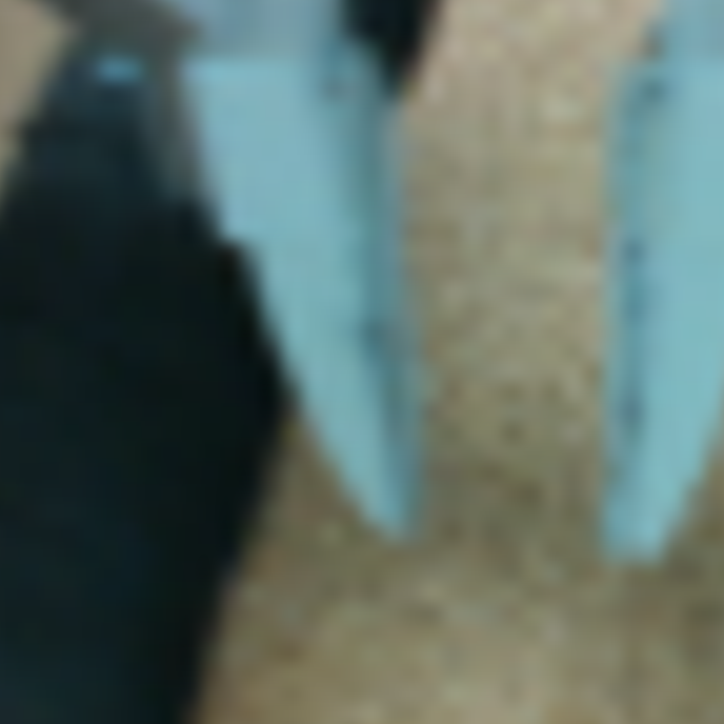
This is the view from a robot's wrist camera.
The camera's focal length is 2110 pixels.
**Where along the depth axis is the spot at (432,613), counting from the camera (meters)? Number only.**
0.336

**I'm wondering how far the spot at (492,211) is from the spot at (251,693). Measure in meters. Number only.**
0.107

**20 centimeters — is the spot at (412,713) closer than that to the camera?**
no

